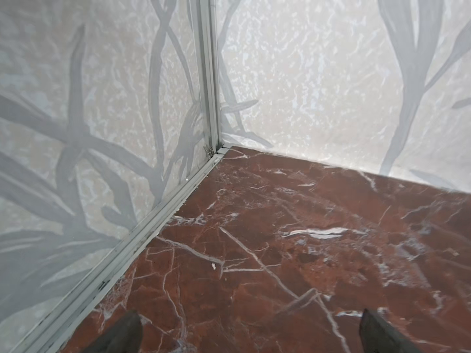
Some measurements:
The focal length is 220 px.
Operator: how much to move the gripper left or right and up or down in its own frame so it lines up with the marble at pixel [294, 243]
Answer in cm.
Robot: right: 6.4; down: 10.4
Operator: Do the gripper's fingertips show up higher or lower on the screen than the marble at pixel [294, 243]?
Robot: lower
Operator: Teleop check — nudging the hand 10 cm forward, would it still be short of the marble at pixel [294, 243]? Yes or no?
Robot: yes
